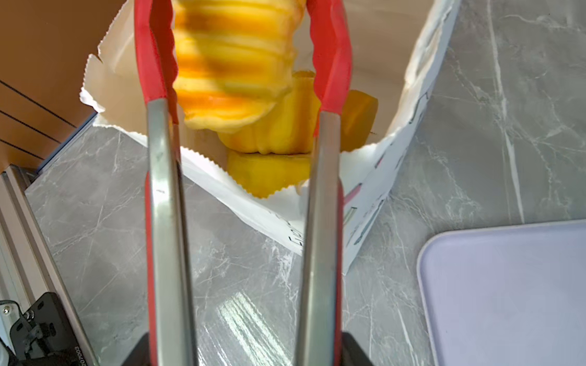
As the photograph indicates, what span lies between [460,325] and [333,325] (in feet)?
0.988

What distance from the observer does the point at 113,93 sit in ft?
0.530

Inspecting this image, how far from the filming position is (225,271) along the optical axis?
391 millimetres

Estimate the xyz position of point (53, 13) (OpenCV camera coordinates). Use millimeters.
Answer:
(-309, -203, 400)

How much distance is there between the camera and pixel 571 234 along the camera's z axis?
1.127ft

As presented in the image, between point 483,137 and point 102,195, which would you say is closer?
point 483,137

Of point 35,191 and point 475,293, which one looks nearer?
point 475,293

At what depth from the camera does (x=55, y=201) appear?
1.512ft

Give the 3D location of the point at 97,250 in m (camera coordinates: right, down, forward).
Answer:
(-0.251, 0.080, 0.428)

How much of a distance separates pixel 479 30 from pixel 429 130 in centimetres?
13.0

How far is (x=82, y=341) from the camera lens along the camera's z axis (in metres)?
0.399

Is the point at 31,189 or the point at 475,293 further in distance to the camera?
the point at 31,189

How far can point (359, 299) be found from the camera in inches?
14.17

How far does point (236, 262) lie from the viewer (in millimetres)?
392

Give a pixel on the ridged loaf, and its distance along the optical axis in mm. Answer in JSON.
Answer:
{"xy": [241, 23], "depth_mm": 118}

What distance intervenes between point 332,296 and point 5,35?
19.97 inches

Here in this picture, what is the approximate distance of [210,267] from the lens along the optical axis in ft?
1.300

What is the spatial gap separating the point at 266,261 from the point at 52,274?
0.946ft
